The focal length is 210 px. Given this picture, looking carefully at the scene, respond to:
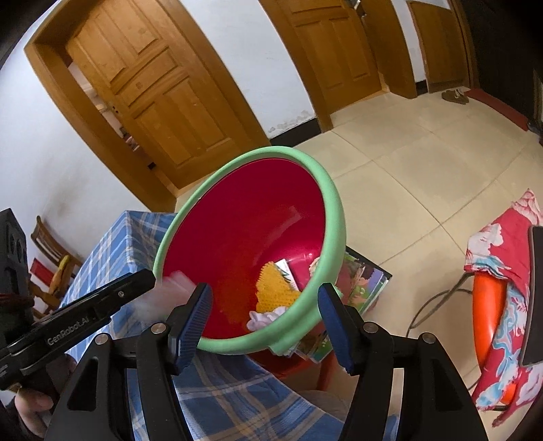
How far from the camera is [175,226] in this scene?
28.9 centimetres

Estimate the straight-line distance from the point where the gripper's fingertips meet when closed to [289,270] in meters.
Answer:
0.294

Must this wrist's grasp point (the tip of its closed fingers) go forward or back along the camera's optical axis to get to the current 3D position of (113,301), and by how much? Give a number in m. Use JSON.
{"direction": "back", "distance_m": 0.021}

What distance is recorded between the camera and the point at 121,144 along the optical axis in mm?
1129

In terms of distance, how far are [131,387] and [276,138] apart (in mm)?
1360

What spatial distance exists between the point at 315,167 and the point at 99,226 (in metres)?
1.820

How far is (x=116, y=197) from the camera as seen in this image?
1221 millimetres

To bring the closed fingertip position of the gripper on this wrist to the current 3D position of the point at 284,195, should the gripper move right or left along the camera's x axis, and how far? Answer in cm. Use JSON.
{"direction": "right", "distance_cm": 2.6}

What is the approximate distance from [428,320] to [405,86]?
66.74 inches

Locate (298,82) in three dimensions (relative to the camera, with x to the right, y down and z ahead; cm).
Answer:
(19.0, -89.3, 100.5)

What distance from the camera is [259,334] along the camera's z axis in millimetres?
152

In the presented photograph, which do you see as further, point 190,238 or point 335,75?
point 335,75

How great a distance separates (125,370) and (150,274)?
0.102 m

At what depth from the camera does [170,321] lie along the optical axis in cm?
8.0

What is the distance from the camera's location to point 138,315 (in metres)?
0.180

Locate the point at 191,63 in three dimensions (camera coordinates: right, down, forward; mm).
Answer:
(-470, -1056, 936)

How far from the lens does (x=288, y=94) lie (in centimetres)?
105.1

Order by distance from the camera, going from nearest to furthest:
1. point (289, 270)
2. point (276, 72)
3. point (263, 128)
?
point (289, 270) → point (276, 72) → point (263, 128)

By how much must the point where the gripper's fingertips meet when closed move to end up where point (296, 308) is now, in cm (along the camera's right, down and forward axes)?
(2.1, 2.1, 1.9)

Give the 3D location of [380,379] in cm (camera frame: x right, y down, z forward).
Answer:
(3.6, 4.7, 4.7)

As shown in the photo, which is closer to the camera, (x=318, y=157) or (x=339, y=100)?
(x=318, y=157)

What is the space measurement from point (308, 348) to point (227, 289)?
0.181m

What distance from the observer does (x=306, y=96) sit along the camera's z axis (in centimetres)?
108.1

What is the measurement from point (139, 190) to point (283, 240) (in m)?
1.279

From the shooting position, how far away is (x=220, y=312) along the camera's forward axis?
31.9 cm

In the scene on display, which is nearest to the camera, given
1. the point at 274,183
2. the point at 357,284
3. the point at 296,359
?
the point at 274,183

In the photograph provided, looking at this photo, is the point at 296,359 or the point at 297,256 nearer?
the point at 296,359
